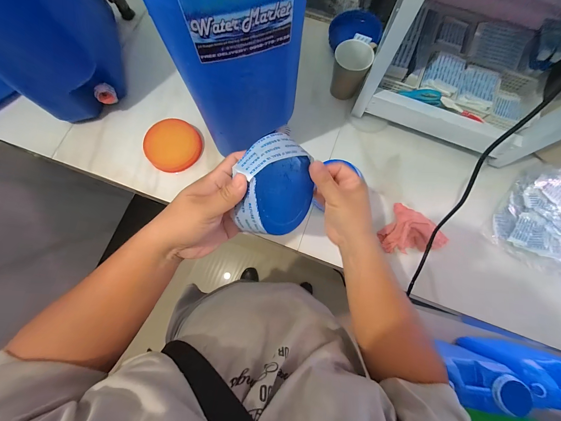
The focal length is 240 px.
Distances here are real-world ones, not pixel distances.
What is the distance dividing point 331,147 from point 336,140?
23 mm

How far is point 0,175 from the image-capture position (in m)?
0.59

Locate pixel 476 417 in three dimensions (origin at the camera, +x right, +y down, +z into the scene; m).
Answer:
(0.765, 0.808, 0.925)

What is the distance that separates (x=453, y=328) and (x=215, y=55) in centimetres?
149.0

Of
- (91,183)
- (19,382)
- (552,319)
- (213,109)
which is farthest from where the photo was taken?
(91,183)

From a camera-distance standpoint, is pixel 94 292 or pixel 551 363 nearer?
pixel 94 292

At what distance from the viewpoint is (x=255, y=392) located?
22.5 cm

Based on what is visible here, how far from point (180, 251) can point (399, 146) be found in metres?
0.52

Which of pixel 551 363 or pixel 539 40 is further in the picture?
pixel 551 363

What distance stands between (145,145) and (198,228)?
381mm

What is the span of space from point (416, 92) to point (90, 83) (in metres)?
0.68

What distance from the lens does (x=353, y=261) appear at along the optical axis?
0.34 m

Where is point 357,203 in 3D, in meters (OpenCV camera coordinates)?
(0.105, -0.009, 0.324)

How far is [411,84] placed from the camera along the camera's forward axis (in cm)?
48.7

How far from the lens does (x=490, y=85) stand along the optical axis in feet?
1.56

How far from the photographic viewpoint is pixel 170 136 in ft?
1.66

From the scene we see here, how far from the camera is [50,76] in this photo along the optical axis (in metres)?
0.47

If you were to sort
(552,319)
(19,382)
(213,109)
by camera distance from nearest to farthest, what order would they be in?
1. (19,382)
2. (213,109)
3. (552,319)

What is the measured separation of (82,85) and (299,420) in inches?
26.48

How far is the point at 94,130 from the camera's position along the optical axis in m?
0.56

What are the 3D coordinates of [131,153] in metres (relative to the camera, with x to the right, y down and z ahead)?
(-0.342, -0.131, 0.545)

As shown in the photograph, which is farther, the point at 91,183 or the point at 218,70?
the point at 91,183

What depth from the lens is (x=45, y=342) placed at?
24.4cm
